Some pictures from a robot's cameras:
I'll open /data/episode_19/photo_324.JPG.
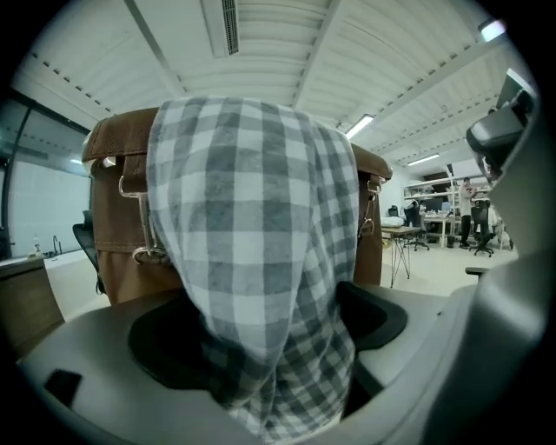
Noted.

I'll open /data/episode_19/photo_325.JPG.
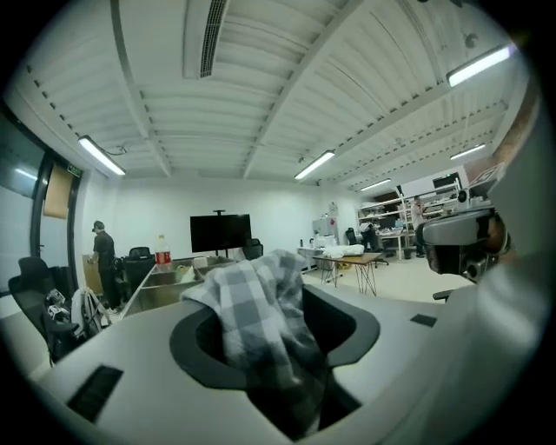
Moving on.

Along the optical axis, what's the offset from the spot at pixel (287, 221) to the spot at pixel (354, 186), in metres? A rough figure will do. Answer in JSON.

{"estimate_m": 1.7}

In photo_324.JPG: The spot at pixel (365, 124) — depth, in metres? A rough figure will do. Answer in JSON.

{"estimate_m": 1.8}

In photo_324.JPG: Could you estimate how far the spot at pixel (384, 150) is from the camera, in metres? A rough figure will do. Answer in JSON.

{"estimate_m": 3.5}

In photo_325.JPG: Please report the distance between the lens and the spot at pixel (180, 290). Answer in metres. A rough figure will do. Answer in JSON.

{"estimate_m": 0.3}

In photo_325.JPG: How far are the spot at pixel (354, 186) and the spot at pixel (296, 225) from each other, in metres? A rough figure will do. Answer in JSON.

{"estimate_m": 3.9}

